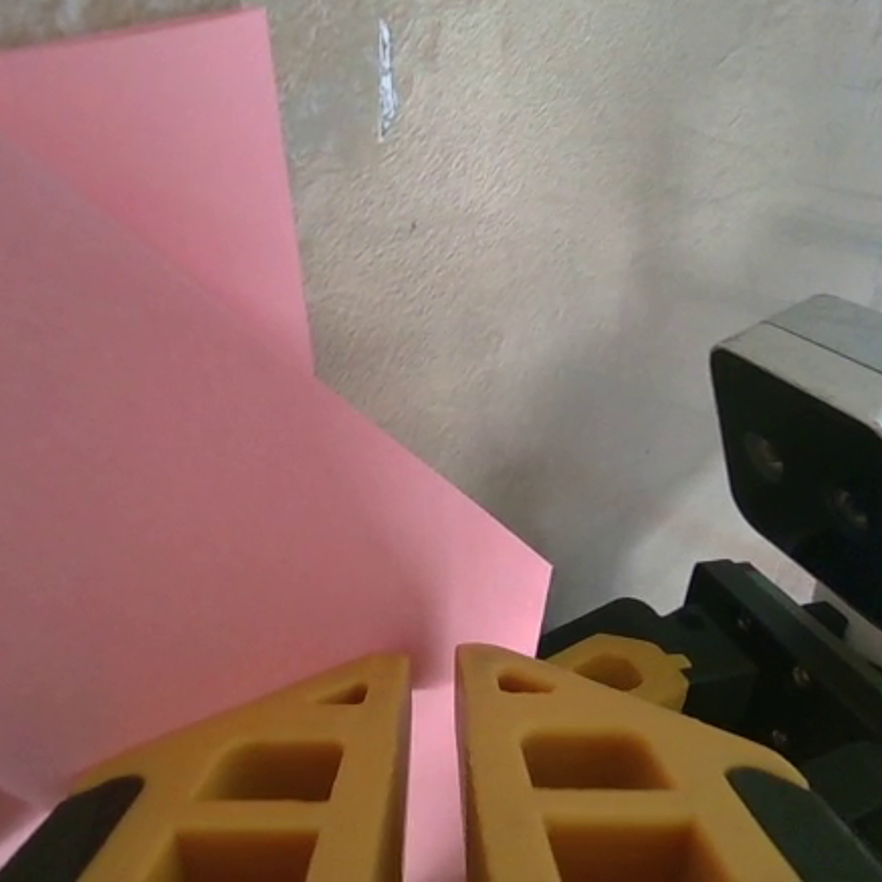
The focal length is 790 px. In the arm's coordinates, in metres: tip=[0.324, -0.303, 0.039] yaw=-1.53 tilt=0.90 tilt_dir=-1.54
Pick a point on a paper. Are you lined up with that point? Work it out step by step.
Paper: pixel (85, 418)
Spot straight below the gripper: (297, 599)
Gap right in the image ~ -0.027 m
Gap up in the image ~ 0.042 m
Image right, in the arm's axes = (cos(yaw), sin(yaw)) = (cos(-1.53), sin(-1.53)) = (0.041, -0.999)
Image up, in the arm's axes = (-sin(yaw), cos(yaw)) = (0.999, 0.041)
Move = gap right * image right + gap up * image up = -0.027 * (0.041, -0.999) + 0.042 * (0.999, 0.041) = (0.041, 0.029) m
Goal = tip + move = (0.324, -0.303) + (0.041, 0.029) = (0.365, -0.274) m
Distance to move = sqrt(0.041**2 + 0.029**2) = 0.050 m
Lined up (within 0.02 m)? 0.050 >= 0.02, so no
